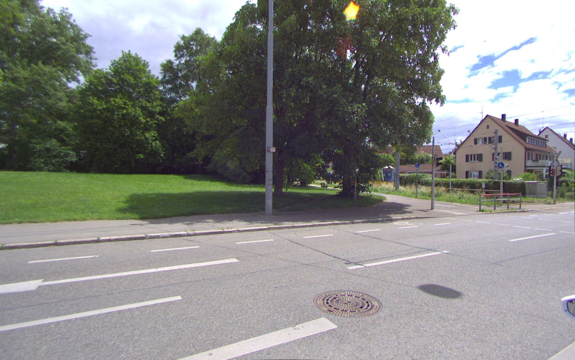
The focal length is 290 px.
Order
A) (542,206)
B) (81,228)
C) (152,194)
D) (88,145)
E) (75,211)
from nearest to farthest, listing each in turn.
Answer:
(81,228)
(75,211)
(152,194)
(542,206)
(88,145)

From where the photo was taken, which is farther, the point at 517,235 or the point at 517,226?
the point at 517,226

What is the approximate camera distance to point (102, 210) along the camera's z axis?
11.0 meters

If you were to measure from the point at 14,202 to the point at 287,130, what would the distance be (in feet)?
39.0

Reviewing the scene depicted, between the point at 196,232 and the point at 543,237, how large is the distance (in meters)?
9.82

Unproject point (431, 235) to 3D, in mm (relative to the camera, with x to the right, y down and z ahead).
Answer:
(4024, 1436, 8337)

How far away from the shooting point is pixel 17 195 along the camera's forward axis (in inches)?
533

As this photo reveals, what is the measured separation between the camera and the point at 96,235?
7315 mm

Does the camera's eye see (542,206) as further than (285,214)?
Yes

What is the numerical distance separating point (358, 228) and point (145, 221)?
22.7ft

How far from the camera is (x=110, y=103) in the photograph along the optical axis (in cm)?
3237

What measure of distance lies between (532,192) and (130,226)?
34895mm

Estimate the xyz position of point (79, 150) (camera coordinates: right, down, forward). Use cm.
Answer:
(-2766, -407, 3888)

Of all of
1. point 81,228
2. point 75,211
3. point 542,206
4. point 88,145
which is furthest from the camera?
point 88,145

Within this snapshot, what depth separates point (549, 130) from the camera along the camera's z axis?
6436cm

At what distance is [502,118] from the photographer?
5337 cm

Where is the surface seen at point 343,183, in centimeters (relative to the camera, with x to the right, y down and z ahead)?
(346, 5, 1906)

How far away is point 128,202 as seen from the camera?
13280mm

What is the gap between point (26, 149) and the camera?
3610 centimetres

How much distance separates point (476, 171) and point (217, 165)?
44.9m

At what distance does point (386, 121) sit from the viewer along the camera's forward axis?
14.7 metres

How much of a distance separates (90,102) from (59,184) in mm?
17889
